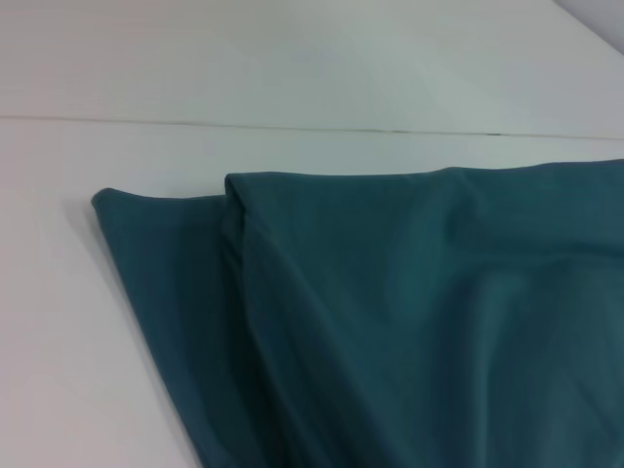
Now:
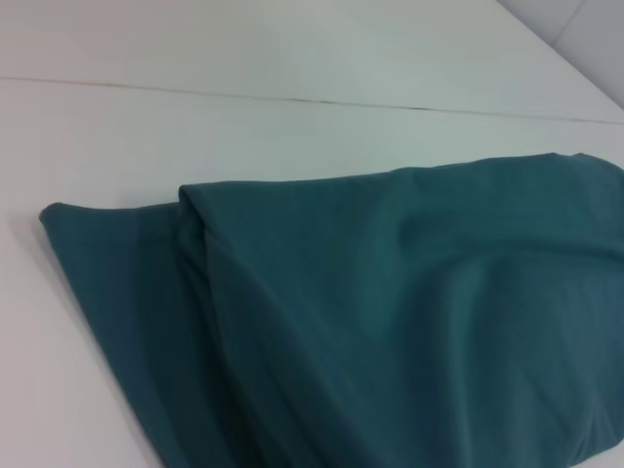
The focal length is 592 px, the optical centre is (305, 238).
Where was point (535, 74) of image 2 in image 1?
[619, 93]
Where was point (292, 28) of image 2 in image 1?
[362, 55]
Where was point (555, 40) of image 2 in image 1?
out of view
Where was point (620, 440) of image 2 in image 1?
out of view
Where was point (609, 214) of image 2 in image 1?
out of view
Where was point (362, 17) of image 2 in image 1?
[433, 39]
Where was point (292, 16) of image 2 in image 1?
[361, 42]
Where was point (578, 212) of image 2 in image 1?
out of view
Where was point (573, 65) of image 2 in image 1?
out of view
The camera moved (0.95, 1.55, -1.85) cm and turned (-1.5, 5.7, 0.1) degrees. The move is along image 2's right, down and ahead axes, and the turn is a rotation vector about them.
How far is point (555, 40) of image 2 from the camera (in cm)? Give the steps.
Match in image 1: out of view, so can't triangulate
Depth ≈ 95.4 cm
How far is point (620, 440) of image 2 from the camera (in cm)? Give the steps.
Match in image 1: out of view, so can't triangulate
Depth ≈ 33.5 cm
